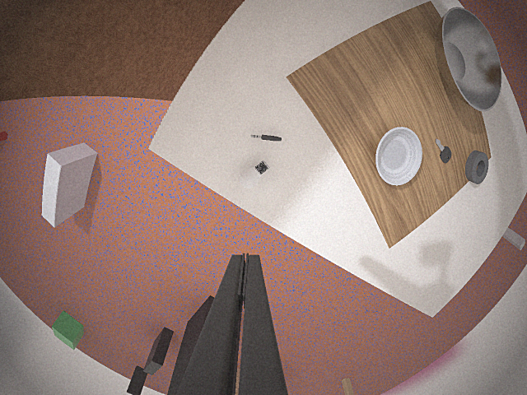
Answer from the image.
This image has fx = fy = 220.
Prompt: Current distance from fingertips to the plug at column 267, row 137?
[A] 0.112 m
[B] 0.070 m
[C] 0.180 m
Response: C

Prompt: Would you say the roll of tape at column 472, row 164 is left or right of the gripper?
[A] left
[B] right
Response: B

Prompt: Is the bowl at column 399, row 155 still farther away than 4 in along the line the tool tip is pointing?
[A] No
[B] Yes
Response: B

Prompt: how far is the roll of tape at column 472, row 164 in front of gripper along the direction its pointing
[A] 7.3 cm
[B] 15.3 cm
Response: B

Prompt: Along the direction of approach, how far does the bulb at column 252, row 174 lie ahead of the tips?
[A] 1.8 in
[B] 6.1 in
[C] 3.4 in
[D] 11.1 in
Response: B

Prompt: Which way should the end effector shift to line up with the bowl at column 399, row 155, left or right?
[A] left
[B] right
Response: B

